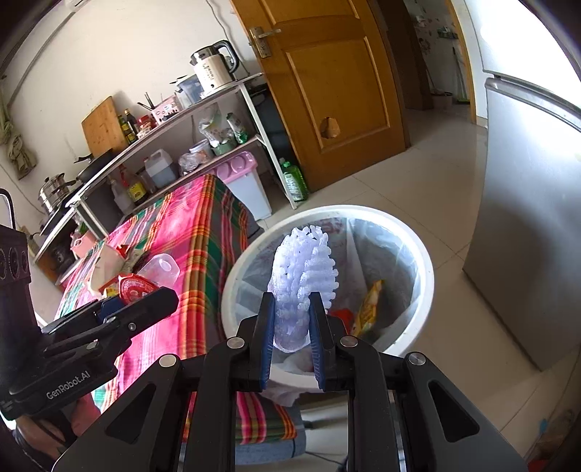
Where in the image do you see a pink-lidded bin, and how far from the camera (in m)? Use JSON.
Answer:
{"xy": [243, 182], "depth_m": 1.060}

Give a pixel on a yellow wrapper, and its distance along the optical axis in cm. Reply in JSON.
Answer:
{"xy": [369, 305], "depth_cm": 31.2}

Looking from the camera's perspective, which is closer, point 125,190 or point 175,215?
point 175,215

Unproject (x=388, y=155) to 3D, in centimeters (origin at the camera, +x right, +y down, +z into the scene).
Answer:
(64.6, -58.2, 127.3)

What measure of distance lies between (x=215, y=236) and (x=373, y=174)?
3.725 ft

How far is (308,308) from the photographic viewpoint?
110 mm

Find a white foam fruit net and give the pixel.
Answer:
(301,269)

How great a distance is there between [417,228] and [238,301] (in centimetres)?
82.8

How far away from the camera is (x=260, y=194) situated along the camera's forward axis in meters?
1.132

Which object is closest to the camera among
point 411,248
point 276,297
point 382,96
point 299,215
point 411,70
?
point 276,297

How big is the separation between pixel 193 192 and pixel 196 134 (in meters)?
0.993

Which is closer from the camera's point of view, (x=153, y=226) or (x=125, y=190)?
(x=153, y=226)

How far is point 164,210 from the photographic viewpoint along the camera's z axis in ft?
1.526

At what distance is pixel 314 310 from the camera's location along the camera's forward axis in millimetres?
100

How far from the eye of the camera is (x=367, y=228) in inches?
11.66

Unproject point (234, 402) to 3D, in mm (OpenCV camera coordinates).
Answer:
(-17, 49, 55)

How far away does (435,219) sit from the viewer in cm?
81.8

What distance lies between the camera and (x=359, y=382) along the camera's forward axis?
0.189 feet

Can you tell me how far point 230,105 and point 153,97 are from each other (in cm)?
47.2

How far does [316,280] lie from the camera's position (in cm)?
11.9
